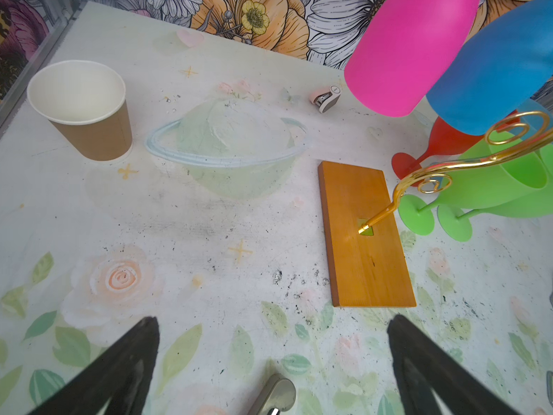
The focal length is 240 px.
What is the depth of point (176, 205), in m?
0.325
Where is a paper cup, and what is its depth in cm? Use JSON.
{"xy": [75, 90], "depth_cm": 28.6}
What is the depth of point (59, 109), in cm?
27.6
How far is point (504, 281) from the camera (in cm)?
41.9
